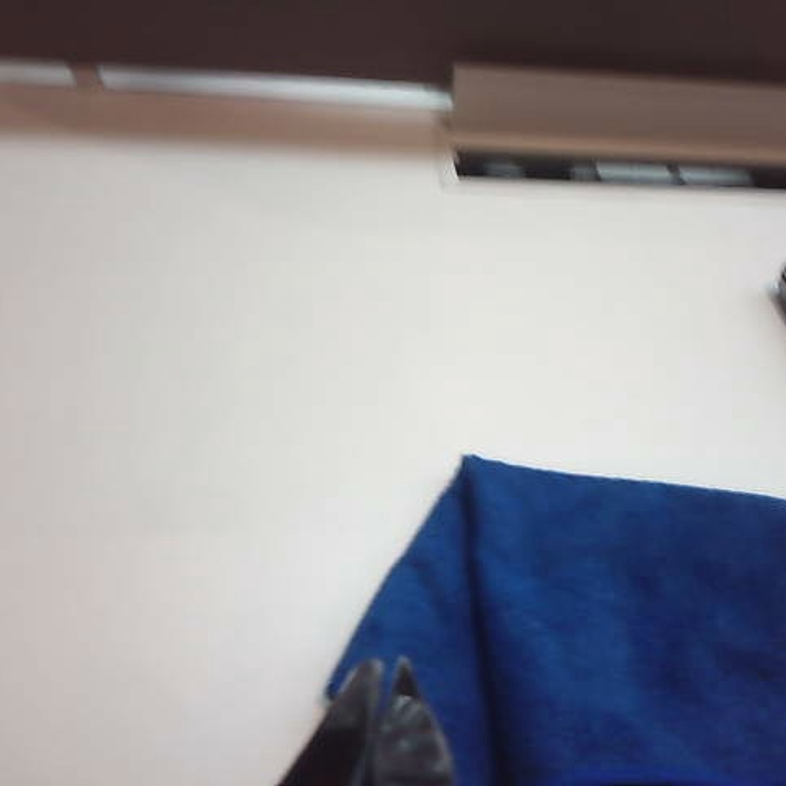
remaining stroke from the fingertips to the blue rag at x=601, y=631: 0.152 metres
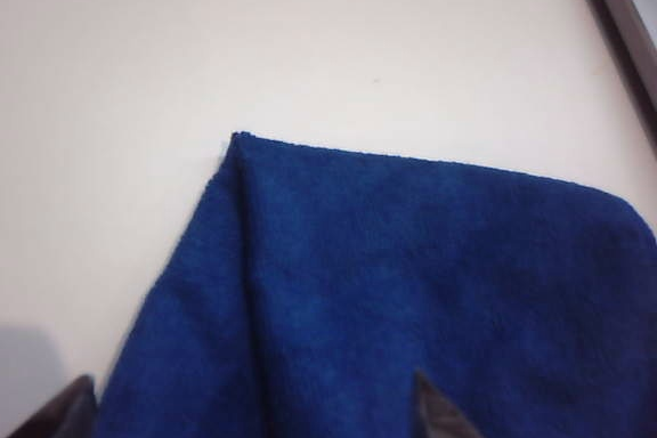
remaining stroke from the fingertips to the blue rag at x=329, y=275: 0.086 metres
